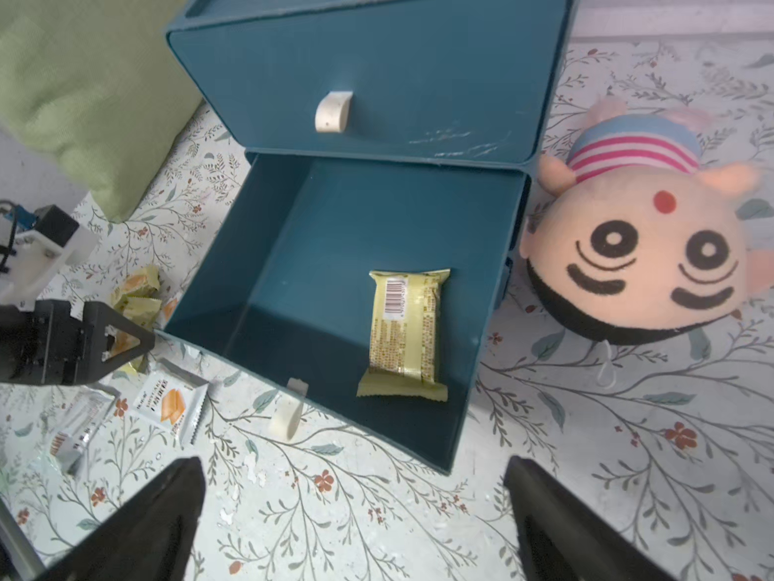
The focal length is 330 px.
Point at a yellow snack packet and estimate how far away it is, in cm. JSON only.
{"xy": [402, 374], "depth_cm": 20.6}
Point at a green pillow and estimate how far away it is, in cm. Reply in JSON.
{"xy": [72, 70], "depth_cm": 40.7}
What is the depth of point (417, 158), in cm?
18.3
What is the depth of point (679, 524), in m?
0.203
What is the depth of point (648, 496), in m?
0.213
